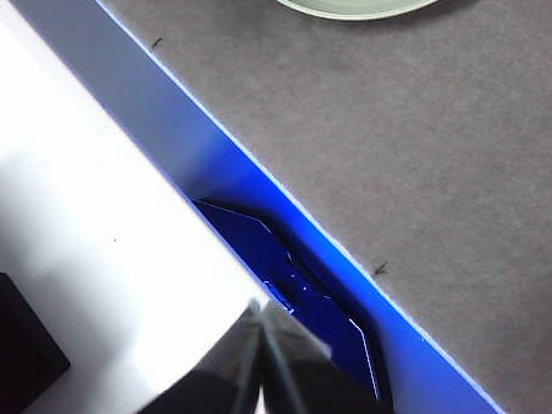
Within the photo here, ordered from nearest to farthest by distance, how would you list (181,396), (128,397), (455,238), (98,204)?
(181,396) < (455,238) < (128,397) < (98,204)

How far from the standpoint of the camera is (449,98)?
338mm

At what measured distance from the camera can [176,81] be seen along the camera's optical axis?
14.83 inches

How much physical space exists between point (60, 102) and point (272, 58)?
0.504ft

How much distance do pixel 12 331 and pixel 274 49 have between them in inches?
9.90

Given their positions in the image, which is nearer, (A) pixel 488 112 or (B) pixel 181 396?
(B) pixel 181 396

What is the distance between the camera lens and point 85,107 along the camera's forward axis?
0.39 metres

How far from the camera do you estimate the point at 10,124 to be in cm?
39.5

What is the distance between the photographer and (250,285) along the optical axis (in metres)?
0.34

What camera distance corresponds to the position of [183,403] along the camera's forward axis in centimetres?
8.4

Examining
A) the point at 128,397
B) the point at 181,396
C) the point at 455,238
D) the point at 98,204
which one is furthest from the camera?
the point at 98,204

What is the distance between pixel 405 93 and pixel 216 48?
0.424 ft

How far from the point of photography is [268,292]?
0.34m

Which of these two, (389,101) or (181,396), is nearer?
(181,396)

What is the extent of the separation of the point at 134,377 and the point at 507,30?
1.021 feet

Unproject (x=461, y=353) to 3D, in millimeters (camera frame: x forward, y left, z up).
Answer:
(311, -103, -81)

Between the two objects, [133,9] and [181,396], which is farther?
[133,9]

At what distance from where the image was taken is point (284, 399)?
96mm

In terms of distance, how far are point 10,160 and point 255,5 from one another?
0.664 feet

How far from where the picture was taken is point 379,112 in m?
0.34

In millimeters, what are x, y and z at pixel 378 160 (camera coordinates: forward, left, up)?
(340, -62, 29)

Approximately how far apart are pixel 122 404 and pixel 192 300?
7.8cm

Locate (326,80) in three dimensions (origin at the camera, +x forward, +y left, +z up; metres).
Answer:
(0.356, -0.032, 0.081)
